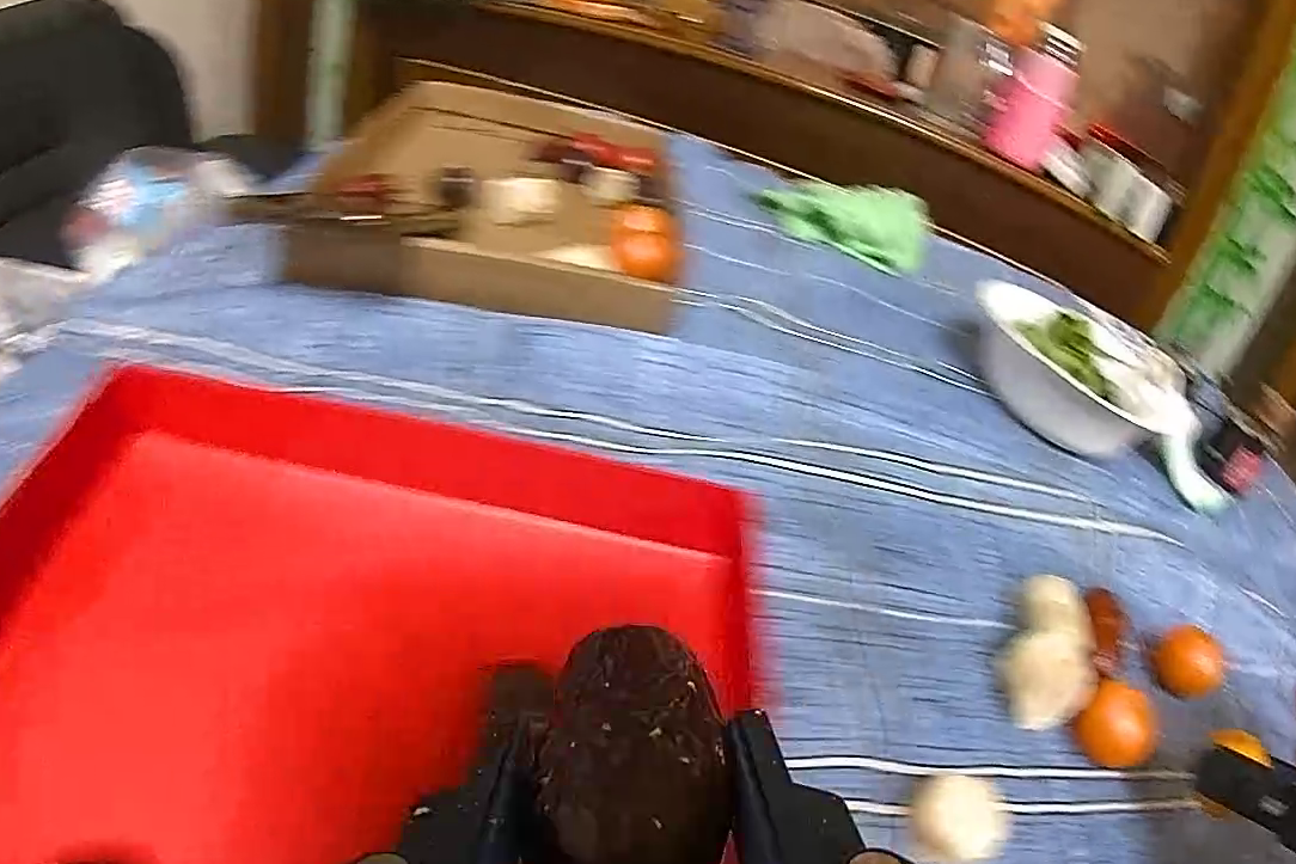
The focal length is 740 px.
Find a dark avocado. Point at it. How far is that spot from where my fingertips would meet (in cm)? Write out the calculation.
Where the fingertips would meet: at (627, 730), depth ~ 13.1 cm
Dark avocado: at (633, 783), depth ~ 9.9 cm
Forward = object depth - fingertip depth = 9.9 - 13.1 = -3.2 cm
Right of the fingertips ~ 0.1 cm
Down from the fingertips ~ -0.1 cm
Distance = sqrt(forward**2 + right**2 + down**2) = sqrt((-3.2)**2 + 0.1**2 + (-0.1)**2) = 3.2 cm
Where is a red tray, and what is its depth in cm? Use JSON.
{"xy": [245, 573], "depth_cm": 21.0}
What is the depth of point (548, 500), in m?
0.248
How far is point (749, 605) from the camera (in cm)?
21.6
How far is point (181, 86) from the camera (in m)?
0.872
